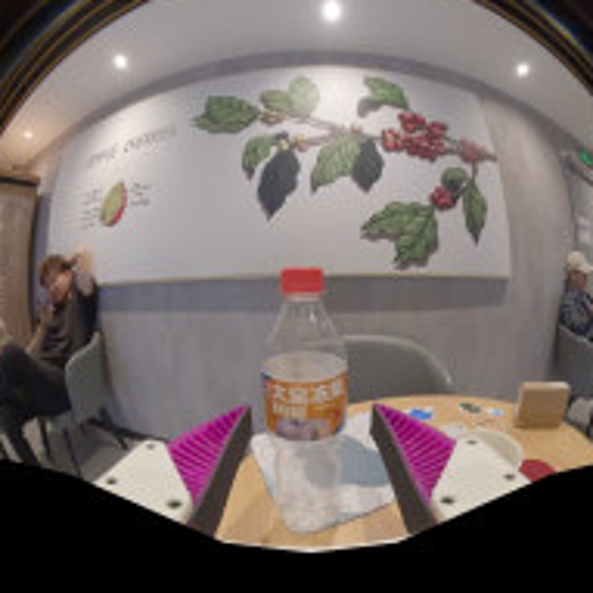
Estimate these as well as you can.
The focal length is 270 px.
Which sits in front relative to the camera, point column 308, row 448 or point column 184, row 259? point column 308, row 448
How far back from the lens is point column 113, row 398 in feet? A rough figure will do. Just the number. 5
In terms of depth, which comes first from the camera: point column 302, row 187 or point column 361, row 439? point column 361, row 439
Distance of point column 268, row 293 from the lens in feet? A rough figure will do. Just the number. 4
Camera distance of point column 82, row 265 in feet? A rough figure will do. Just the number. 4
